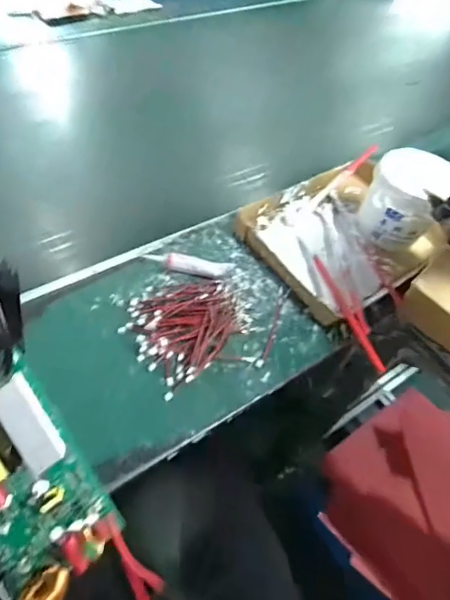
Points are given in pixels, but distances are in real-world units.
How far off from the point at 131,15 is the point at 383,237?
3.532ft

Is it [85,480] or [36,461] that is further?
[85,480]

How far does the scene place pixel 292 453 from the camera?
3.864 feet

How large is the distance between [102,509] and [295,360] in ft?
0.97

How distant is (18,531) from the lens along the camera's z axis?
0.34m

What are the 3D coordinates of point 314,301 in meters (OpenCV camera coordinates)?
(0.124, 0.001, 0.583)

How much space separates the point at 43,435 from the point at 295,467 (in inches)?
38.72

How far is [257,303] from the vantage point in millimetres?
597

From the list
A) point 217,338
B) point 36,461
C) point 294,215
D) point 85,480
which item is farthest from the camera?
point 294,215

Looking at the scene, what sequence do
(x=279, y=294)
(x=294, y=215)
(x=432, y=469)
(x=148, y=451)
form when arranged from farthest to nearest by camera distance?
(x=432, y=469) → (x=294, y=215) → (x=279, y=294) → (x=148, y=451)

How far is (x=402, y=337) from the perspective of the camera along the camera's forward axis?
2.110 ft

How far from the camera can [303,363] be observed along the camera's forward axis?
1.809 ft

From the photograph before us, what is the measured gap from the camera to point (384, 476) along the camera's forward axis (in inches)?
38.17

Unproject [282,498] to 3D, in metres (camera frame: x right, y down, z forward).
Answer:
(0.150, 0.537, 1.169)

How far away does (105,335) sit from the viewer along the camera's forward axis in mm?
527

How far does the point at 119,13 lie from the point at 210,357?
1.19 meters

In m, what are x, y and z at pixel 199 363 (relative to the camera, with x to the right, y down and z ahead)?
(-0.034, 0.079, 0.514)

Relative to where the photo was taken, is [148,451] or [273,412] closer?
[148,451]

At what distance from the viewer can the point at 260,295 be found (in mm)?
601

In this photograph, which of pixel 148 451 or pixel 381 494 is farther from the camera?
pixel 381 494

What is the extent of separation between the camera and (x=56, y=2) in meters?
1.30

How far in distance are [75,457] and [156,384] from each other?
0.514 feet

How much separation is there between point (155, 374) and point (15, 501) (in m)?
0.20
